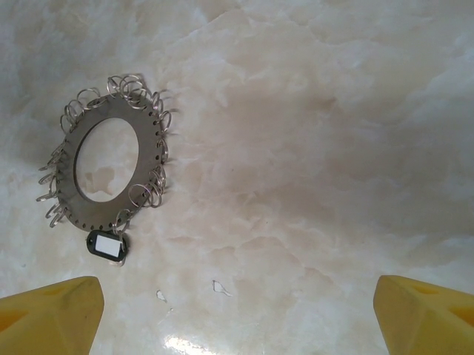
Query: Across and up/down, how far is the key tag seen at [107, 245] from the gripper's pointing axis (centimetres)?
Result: Move 11.5 centimetres left and 9.1 centimetres down.
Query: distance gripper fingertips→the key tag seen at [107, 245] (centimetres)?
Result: I estimate 20.1 centimetres.
